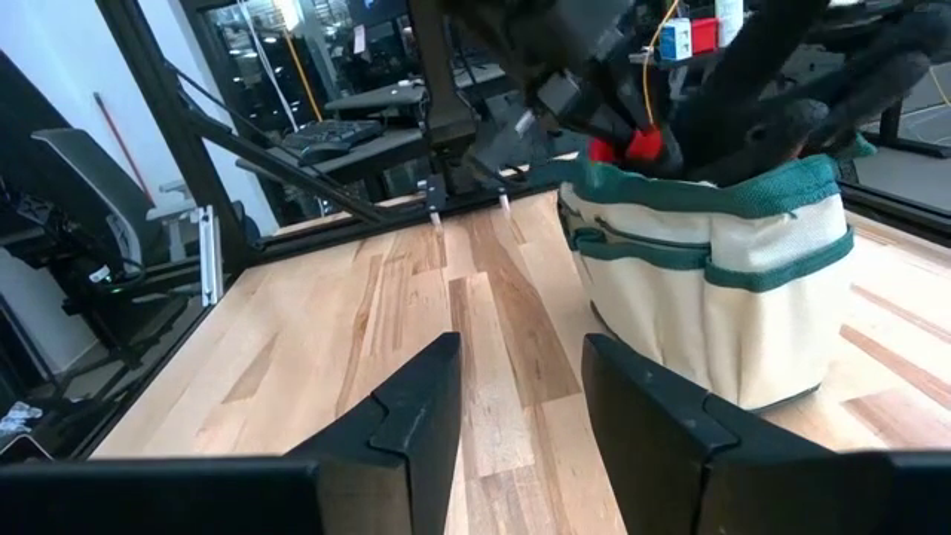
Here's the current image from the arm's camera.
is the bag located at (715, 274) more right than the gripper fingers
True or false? true
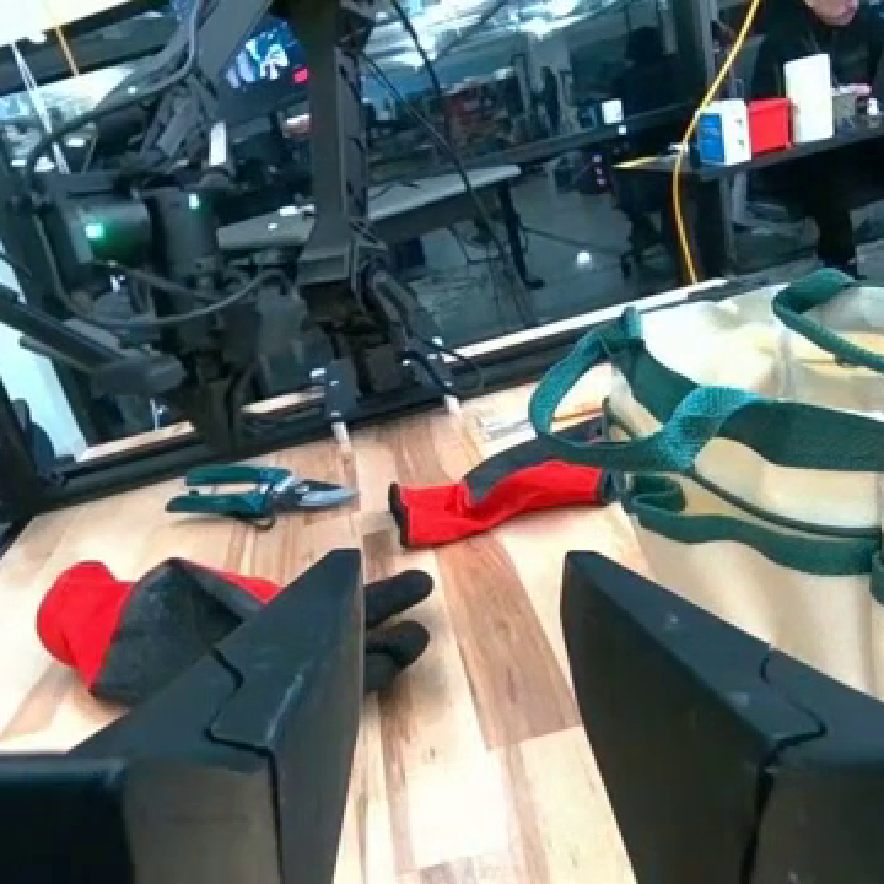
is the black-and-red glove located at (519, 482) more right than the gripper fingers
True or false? true
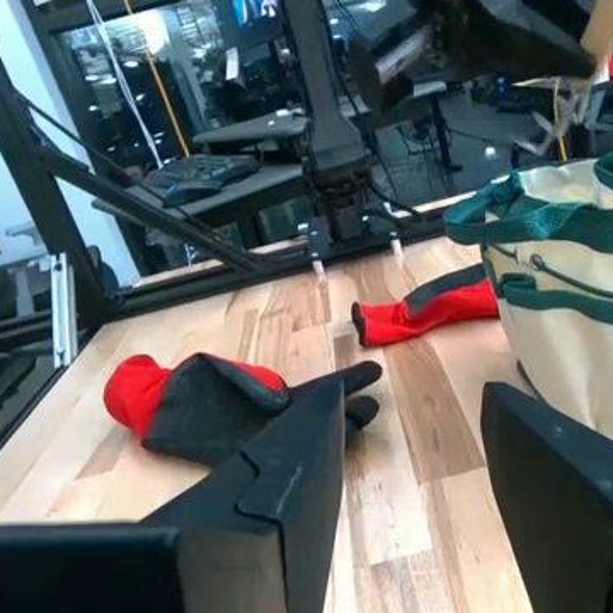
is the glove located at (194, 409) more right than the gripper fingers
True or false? false
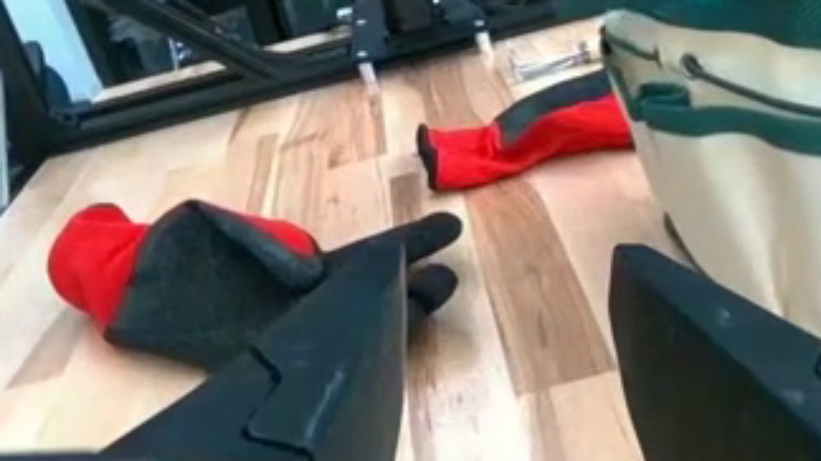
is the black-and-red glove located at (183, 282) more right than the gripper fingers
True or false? false
